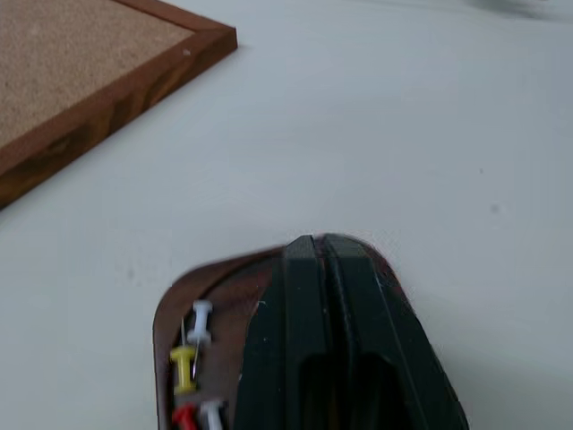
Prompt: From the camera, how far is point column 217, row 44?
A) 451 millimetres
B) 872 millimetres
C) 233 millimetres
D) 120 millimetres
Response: C

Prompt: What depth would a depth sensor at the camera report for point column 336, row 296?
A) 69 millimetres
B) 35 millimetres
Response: A

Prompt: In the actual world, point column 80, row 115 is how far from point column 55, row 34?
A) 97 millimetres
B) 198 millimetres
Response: A

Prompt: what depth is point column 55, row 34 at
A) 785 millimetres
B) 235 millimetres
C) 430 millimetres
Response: B

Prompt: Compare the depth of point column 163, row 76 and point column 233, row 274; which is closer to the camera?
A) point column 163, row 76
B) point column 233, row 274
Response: B

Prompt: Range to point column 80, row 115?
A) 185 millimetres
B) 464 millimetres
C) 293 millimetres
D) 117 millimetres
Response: A

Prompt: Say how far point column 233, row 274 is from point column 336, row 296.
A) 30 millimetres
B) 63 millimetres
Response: B

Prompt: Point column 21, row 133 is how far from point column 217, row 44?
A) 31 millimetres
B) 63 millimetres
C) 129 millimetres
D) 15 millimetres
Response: C

